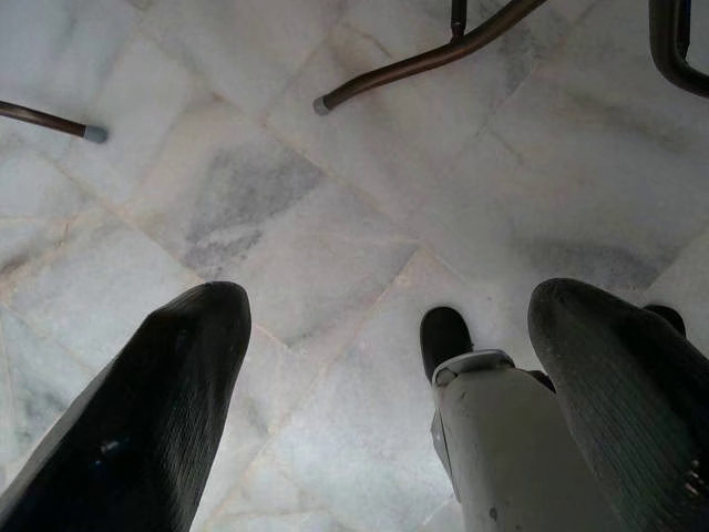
How far is the spot at pixel [379, 265] beyond the spot at pixel [675, 362] as seen from the camera?
~60.6 cm
depth of the spot at pixel [64, 178]
~74.5 cm
I want to know how far the spot at pixel [290, 501] is from the camera.
~66.8 cm
Work out how far the spot at pixel [85, 203] is from the camera's viewpoint.
~73.8 cm
Give me the depth of the spot at pixel [238, 461].
~68.0 cm
Give the depth of the spot at pixel [331, 507] relative to the camera.
~66.1 cm
